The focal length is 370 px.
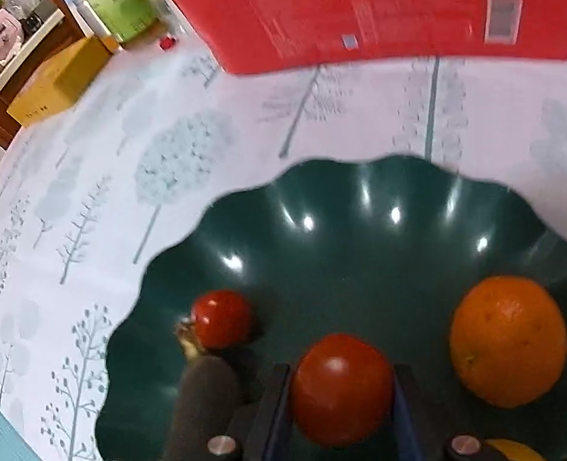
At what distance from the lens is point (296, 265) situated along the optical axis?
0.171 metres

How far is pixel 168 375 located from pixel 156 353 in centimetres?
1.3

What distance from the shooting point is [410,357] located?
0.442ft

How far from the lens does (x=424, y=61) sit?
222mm

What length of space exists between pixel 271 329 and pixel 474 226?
10.0 cm

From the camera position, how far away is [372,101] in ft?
0.715

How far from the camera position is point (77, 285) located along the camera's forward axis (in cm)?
24.1

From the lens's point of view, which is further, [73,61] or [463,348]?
[73,61]

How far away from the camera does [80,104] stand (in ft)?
1.307

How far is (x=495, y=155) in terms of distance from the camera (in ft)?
0.561

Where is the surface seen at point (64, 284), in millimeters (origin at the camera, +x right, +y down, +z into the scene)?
(-173, 35, 249)

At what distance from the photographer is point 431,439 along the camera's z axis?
73 mm

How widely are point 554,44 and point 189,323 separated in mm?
282

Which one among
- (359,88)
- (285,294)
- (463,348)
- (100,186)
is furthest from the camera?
(100,186)

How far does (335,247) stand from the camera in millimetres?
167

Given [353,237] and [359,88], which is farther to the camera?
[359,88]

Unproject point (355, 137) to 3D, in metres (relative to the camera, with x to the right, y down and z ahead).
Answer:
(0.040, -0.055, 0.208)

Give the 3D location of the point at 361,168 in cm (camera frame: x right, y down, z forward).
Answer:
(3.5, -2.9, 16.5)

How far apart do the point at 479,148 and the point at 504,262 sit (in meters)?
0.077

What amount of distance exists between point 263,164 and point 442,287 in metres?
0.130

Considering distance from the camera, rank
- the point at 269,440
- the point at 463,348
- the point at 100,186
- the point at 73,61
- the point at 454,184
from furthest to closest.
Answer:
the point at 73,61, the point at 100,186, the point at 454,184, the point at 463,348, the point at 269,440

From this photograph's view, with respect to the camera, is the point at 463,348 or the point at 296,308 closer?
the point at 463,348

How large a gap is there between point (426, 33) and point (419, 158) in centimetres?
11.3
